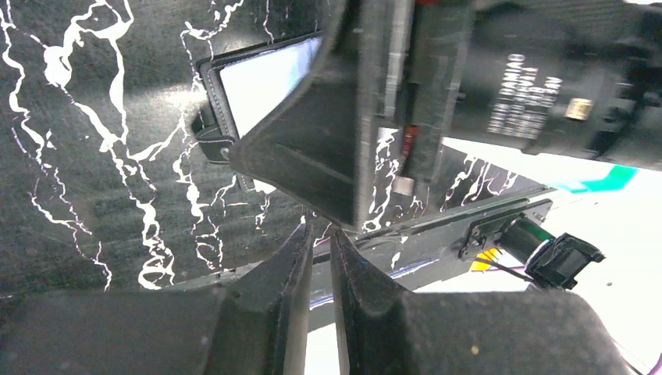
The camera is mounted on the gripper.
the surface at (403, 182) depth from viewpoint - 0.14 metres.
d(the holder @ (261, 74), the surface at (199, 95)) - 0.04 metres.
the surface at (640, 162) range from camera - 0.12 metres.
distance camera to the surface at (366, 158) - 0.12 metres.
